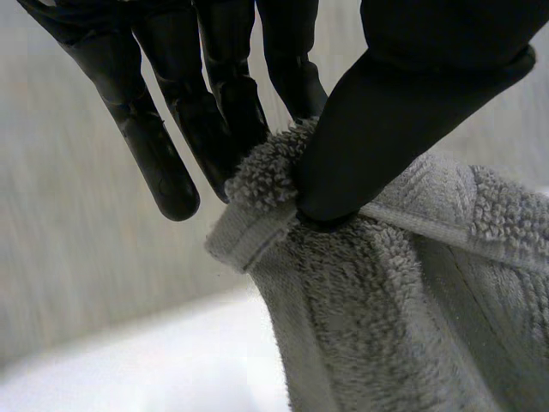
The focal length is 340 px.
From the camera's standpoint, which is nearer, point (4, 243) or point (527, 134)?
point (4, 243)

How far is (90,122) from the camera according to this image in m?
0.529

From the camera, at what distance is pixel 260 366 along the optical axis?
0.381m

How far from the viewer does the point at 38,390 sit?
0.439 meters

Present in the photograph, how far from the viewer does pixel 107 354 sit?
49.2cm

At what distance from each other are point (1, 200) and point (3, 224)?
0.037m

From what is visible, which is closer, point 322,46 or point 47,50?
point 47,50

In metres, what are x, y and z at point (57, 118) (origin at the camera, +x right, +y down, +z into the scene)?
(-0.336, -0.139, 0.516)

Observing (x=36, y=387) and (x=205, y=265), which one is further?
(x=205, y=265)

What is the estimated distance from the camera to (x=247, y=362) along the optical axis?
0.396 m

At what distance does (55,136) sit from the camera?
51.7cm

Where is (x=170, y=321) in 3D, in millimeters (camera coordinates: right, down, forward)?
(-175, 187, 558)

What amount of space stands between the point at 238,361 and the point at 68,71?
1.617 ft

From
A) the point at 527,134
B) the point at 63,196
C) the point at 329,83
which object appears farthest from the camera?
the point at 527,134

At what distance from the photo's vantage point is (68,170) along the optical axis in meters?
0.527

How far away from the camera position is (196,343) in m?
0.466

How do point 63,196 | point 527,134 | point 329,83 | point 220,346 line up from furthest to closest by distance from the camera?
1. point 527,134
2. point 329,83
3. point 63,196
4. point 220,346

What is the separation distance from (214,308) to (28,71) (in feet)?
1.527

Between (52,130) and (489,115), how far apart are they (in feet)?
2.823

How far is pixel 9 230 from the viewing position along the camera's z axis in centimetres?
51.4

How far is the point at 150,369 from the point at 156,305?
6.86 inches

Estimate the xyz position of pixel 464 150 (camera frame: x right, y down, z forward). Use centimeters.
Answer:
(41.8, -12.9, 74.0)

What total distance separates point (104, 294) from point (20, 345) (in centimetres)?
14.5
